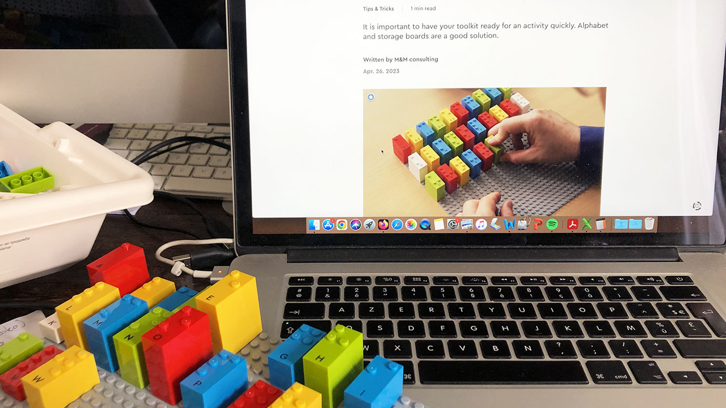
Prompt: What's the camera depth reading for the yellow lego brick located at (232, 311)?
Response: 274 mm

Prompt: I'd like to know the distance between the red lego brick located at (176, 351) and the blue lego brick located at (111, 327).
Response: 31 mm

Prompt: What's the z-distance of the blue lego brick located at (111, 327) from the camera?
Response: 270 mm

Prompt: Tell me the distance from the viewpoint to the red lego brick located at (176, 351).
Response: 254 mm

Prompt: Could you estimate how far the green lego brick located at (136, 348) is from the camera?
Response: 259 mm

